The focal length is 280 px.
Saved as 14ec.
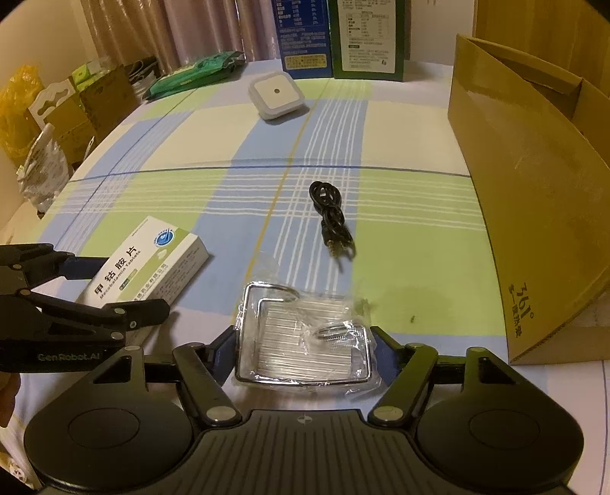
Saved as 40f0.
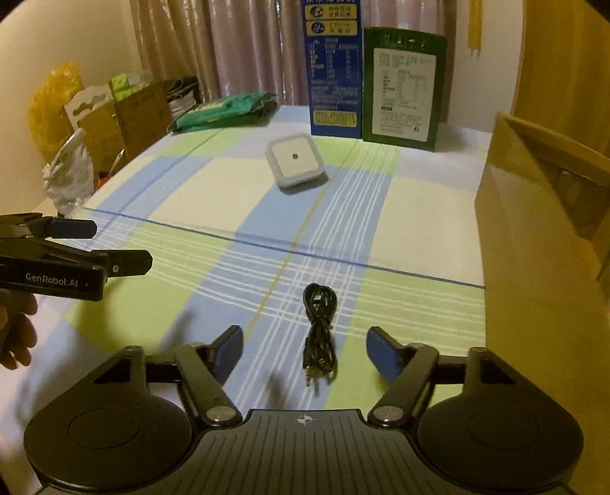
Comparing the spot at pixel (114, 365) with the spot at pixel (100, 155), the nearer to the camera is the spot at pixel (114, 365).
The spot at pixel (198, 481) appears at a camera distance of 0.036 meters.
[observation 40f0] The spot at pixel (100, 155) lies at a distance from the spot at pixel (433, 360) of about 1.349 meters.
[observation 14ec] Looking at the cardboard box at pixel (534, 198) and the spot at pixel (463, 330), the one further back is the spot at pixel (463, 330).
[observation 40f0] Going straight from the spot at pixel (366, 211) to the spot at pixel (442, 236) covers 0.091 meters.
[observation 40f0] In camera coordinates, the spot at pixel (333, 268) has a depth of 0.265 meters.
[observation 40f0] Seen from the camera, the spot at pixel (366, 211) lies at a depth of 0.319 meters.
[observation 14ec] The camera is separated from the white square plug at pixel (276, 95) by 0.332 meters.
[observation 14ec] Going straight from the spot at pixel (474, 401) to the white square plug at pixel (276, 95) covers 0.386 meters.
